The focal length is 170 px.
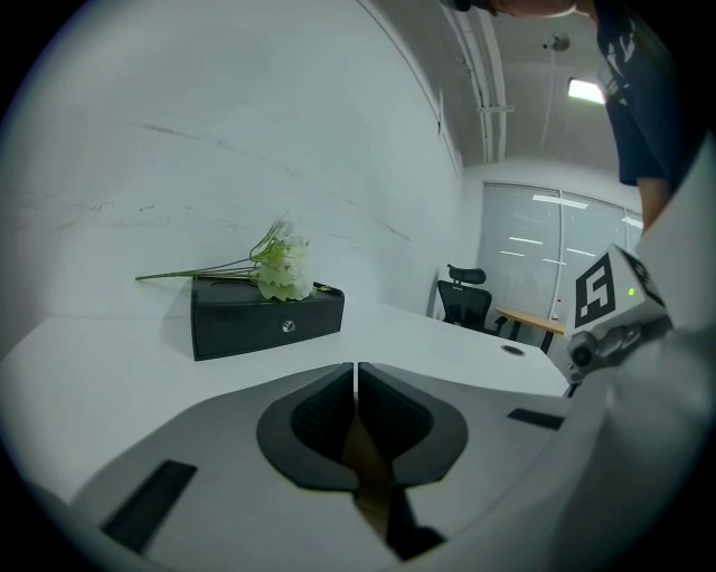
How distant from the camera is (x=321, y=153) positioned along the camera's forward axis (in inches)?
13.76

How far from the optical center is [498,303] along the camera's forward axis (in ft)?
5.775

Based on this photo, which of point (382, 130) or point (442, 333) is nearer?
point (442, 333)

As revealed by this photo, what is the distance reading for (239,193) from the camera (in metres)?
0.248

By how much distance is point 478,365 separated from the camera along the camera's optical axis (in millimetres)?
255

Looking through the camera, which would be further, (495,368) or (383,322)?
(383,322)

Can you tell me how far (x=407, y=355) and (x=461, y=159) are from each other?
2680 millimetres

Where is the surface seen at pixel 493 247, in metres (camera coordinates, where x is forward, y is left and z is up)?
(1.790, -1.765, 0.455)

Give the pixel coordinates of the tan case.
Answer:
[364, 453]

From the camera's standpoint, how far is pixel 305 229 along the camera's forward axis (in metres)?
0.374

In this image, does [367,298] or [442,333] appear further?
[367,298]

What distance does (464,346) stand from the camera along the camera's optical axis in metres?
0.337

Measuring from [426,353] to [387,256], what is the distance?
18.19 inches

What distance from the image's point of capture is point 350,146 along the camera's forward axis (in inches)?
16.12

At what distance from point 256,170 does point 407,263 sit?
0.768 m

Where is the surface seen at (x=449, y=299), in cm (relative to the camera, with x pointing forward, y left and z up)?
(144.6, -86.3, -15.9)

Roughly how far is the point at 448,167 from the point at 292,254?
1.692 meters

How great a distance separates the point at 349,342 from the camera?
29.2cm
